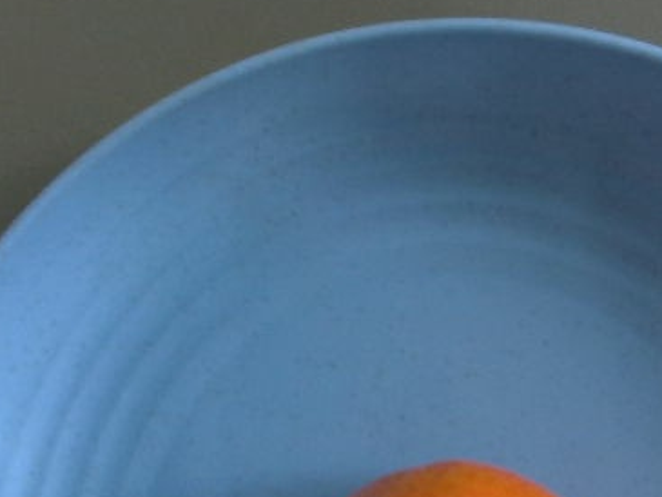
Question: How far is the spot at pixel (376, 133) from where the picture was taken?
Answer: 172 millimetres

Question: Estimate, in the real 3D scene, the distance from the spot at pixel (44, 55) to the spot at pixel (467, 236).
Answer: 115 millimetres

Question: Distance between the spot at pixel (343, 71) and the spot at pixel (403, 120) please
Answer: 16 millimetres

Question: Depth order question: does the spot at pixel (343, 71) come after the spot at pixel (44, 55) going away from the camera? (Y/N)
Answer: N

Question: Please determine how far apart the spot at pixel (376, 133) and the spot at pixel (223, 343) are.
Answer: 58 millimetres

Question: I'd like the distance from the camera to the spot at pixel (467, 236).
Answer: 178 millimetres

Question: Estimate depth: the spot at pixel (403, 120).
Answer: 169 millimetres

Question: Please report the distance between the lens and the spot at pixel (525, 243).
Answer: 176 millimetres

